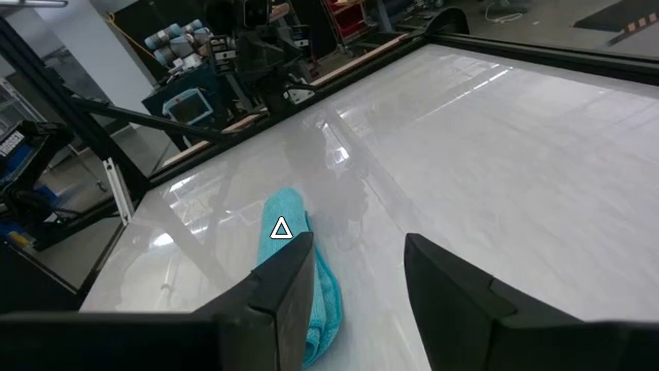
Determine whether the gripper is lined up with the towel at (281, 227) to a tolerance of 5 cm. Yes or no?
no
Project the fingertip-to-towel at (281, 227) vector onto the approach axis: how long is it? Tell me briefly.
20.6 cm from the fingertips.
